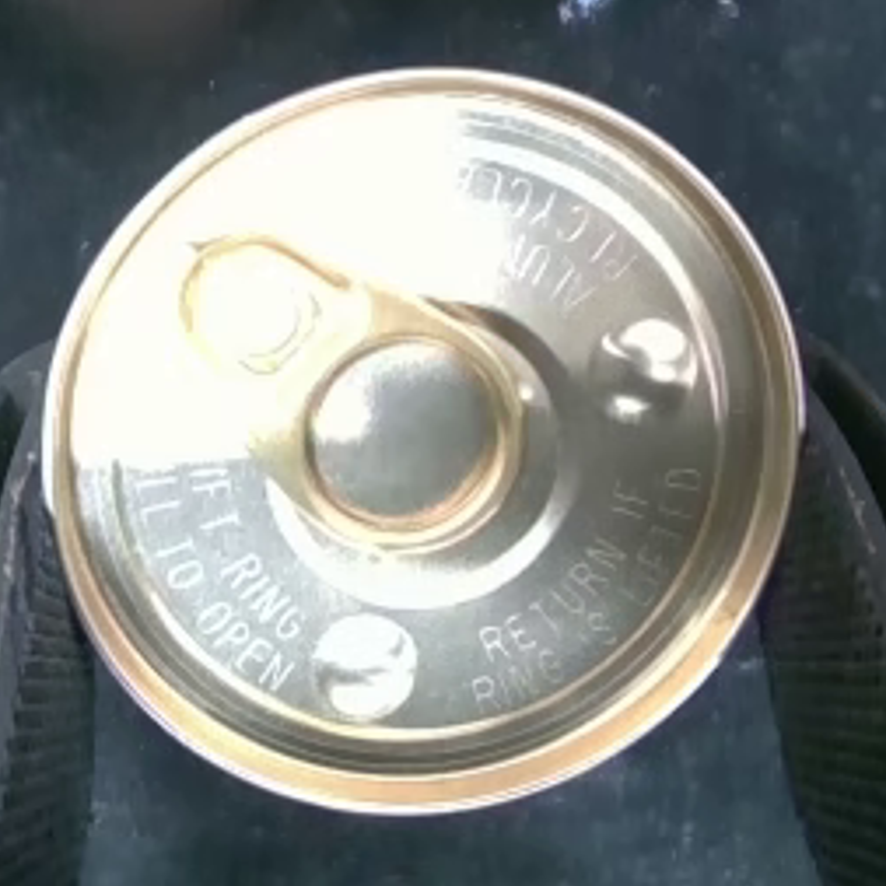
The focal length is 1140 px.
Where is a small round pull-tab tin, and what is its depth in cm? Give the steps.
Position in the image: (421, 390)
Edge pixels: (47, 441), (796, 441)
Size in the image = 796 − 47 = 749 px
Physical size ≈ 6.7 cm
Depth = focal length × physical size / size in the image = 1140 × 6.7 / 749 = 10.2 cm
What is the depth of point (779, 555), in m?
0.106
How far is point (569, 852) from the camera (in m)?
0.147
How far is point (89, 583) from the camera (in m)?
0.098
